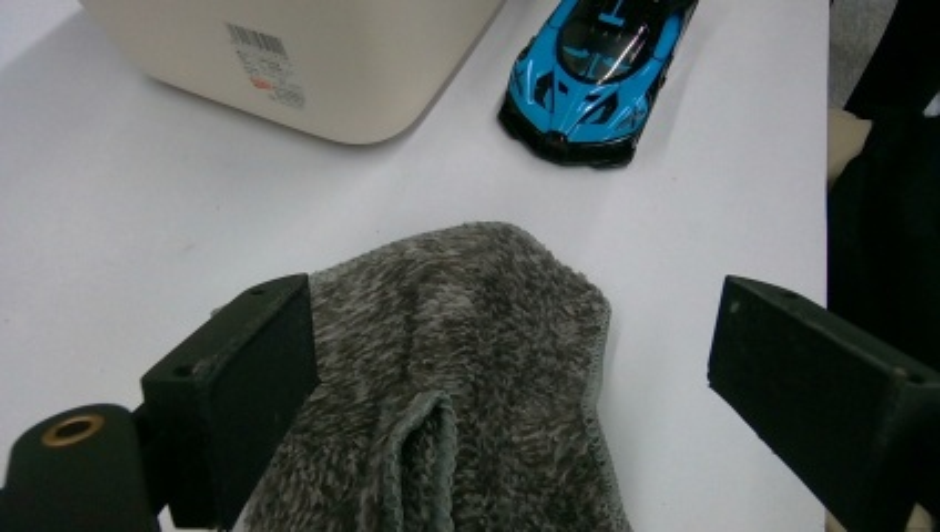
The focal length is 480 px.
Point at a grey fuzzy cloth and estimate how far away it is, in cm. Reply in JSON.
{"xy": [444, 437], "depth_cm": 10.5}
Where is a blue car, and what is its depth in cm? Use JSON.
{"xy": [593, 65], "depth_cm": 22.4}
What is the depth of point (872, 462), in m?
0.064
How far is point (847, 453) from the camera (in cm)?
6.8
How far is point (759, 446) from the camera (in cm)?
16.5
